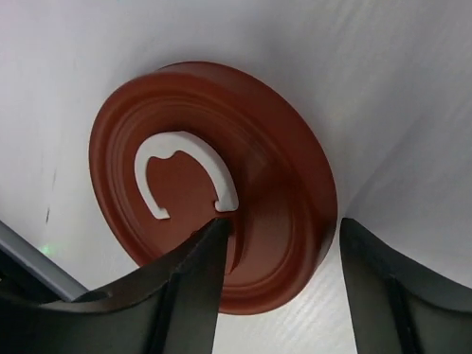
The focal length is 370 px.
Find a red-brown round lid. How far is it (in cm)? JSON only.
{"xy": [284, 218], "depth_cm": 14.1}
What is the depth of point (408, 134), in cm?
12.6
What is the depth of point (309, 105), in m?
0.135
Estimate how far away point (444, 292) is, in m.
0.073
